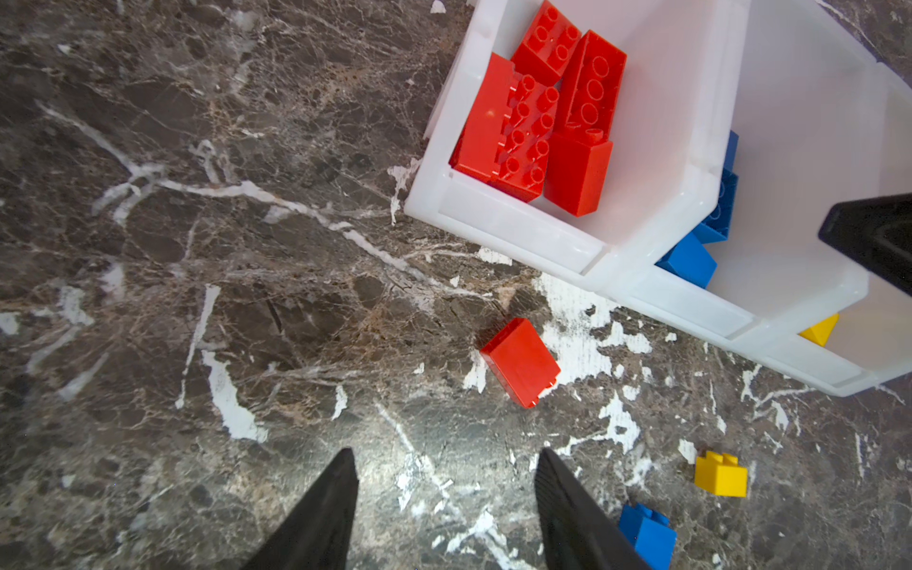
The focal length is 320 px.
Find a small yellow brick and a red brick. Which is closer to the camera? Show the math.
Small yellow brick: pixel (720, 475), depth: about 22.8 cm
Red brick: pixel (520, 362), depth: about 18.7 cm
Comparison: 18.7 < 22.8
Answer: red brick
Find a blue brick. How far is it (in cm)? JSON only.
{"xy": [646, 536], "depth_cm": 20.7}
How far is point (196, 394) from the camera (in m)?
0.154
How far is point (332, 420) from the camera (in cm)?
17.0
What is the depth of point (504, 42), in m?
0.210
